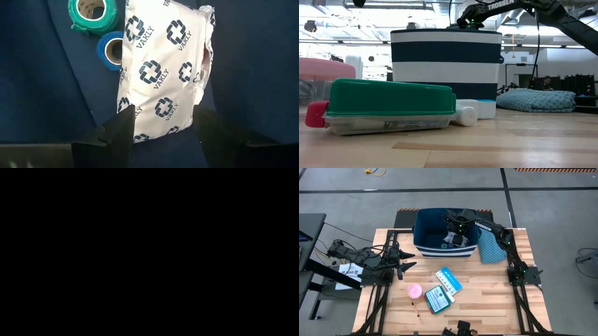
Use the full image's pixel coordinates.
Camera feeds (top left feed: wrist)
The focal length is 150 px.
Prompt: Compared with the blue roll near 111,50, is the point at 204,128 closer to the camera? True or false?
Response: True.

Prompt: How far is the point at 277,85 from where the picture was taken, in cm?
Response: The point at 277,85 sits about 13.0 cm away.

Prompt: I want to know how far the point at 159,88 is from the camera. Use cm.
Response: About 16.3 cm from the camera.

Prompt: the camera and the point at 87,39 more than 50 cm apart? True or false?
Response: False.

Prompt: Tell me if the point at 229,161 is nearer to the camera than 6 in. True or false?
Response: True.

